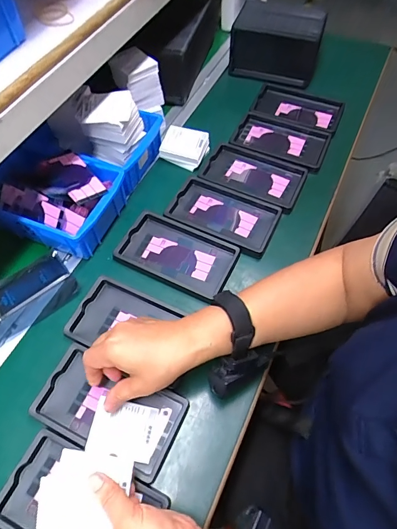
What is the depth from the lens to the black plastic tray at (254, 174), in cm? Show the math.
Edge pixels: (211, 156), (299, 193)
Actual span across the view ~ 15.9 cm
Span in pixels = sqrt((299 - 211)**2 + (193 - 156)**2) = 95 px
Focal length ~ 370 px
Distance = focal length * actual span / span in pixels = 370 * 15.9 / 95 = 61.9 cm
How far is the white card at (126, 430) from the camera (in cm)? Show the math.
Edge pixels: (92, 422), (160, 438)
Actual span across the view ~ 7.7 cm
Span in pixels = sqrt((160 - 92)**2 + (438 - 422)**2) = 70 px
Distance = focal length * actual span / span in pixels = 370 * 7.7 / 70 = 40.7 cm
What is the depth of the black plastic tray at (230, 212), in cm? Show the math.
Edge pixels: (178, 192), (272, 235)
Actual span across the view ~ 15.8 cm
Span in pixels = sqrt((272 - 178)**2 + (235 - 192)**2) = 103 px
Distance = focal length * actual span / span in pixels = 370 * 15.8 / 103 = 56.8 cm
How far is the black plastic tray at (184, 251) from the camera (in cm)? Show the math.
Edge pixels: (129, 230), (229, 277)
Actual span across the view ~ 15.8 cm
Span in pixels = sqrt((229 - 129)**2 + (277 - 230)**2) = 110 px
Distance = focal length * actual span / span in pixels = 370 * 15.8 / 110 = 53.1 cm
